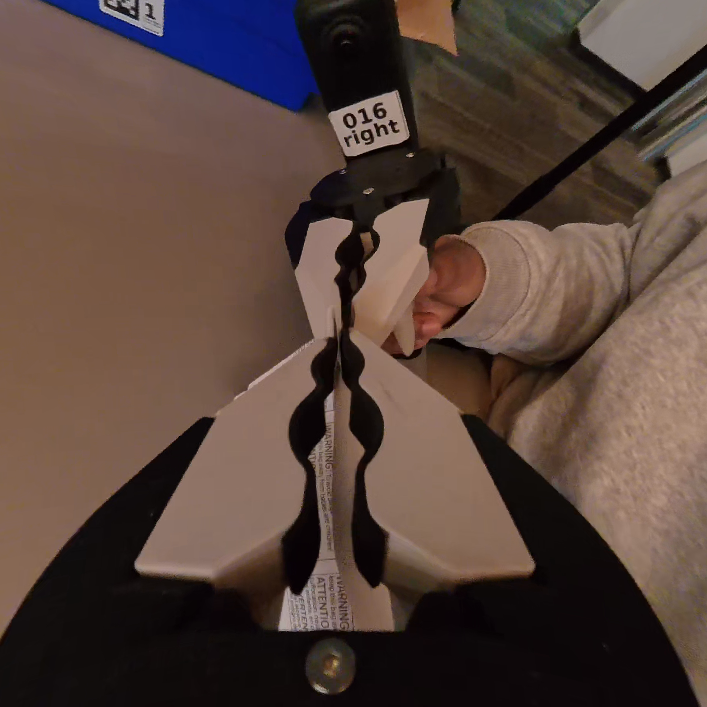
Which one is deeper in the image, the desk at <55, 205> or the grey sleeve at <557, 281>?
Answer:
The grey sleeve.
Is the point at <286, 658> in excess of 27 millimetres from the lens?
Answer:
Yes.
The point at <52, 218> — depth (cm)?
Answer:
25.1 centimetres.
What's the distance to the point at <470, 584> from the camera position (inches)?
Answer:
2.4 inches.
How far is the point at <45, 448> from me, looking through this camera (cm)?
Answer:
21.0 centimetres.
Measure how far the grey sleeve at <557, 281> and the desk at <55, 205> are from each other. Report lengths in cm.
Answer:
34.5 centimetres.
